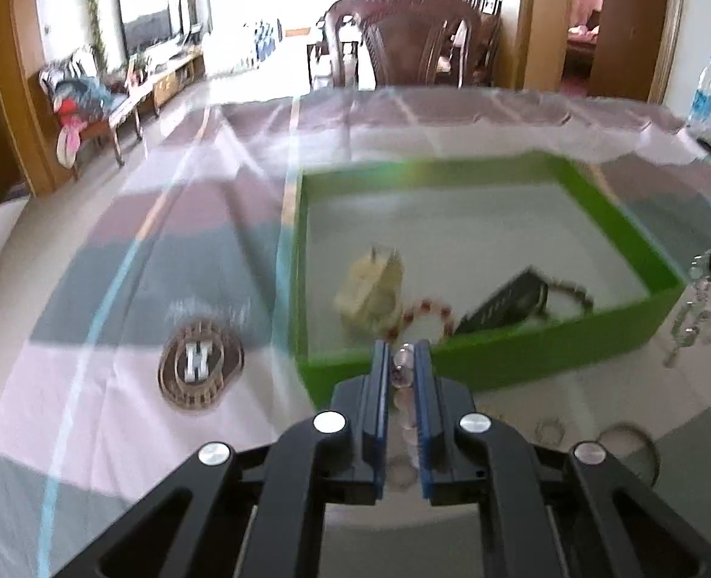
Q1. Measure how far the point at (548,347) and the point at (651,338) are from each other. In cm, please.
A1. I get 13.0 cm.

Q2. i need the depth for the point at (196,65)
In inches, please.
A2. I'd say 149.9 in.

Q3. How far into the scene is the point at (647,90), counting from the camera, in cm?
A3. Somewhere near 187.7 cm.

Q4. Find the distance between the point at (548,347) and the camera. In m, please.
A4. Around 0.209 m.

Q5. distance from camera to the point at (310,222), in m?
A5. Looks like 0.357 m.

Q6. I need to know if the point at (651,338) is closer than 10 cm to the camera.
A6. No.

